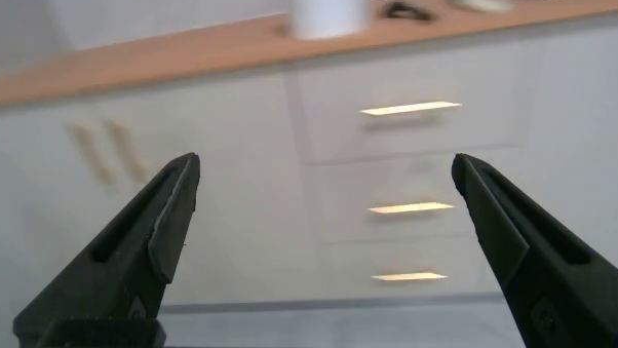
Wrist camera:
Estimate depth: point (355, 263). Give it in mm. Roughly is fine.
Estimated at 877 millimetres.
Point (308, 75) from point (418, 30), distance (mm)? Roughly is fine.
Close to 209 millimetres.
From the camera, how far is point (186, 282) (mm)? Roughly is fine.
About 944 millimetres.
